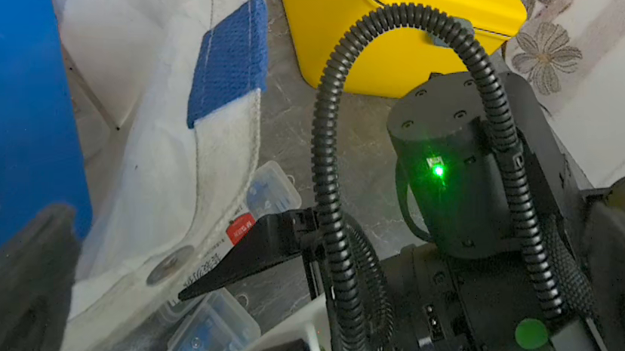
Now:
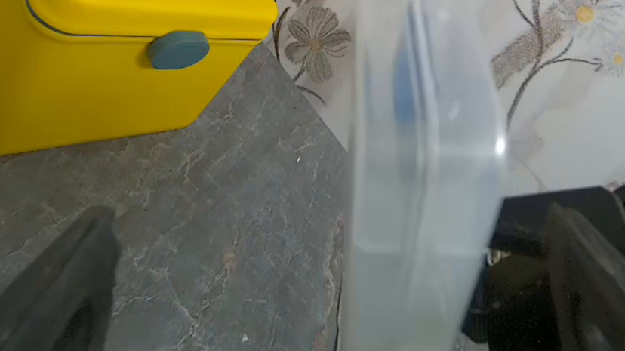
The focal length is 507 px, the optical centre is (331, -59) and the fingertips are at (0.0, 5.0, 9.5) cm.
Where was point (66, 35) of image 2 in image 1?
[388, 8]
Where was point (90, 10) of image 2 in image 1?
out of view
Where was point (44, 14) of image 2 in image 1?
out of view
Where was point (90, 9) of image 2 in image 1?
out of view
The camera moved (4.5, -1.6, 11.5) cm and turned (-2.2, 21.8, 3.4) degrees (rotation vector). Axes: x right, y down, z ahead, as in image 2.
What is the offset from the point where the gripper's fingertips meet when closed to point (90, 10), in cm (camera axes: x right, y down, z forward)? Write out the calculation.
Same point in image 1: out of view, so can't triangulate
Estimated depth: about 31.0 cm
Right of the camera: about -14.8 cm
Down from the camera: about 3.9 cm
Offset = (right, down, depth) - fingertips = (-14.8, 3.9, 31.0) - (0.0, 5.0, 9.5) = (-14.8, -1.1, 21.5) cm
Would closing now pinch that exact spot? no
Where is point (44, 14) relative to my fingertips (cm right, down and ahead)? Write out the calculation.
Same point in image 1: out of view, so can't triangulate
Estimated depth: about 30.1 cm
Right of the camera: about -17.1 cm
Down from the camera: about 4.1 cm
Offset = (right, down, depth) - fingertips = (-17.1, 4.1, 30.1) - (0.0, 5.0, 9.5) = (-17.1, -0.9, 20.6) cm
Would closing now pinch that exact spot? no
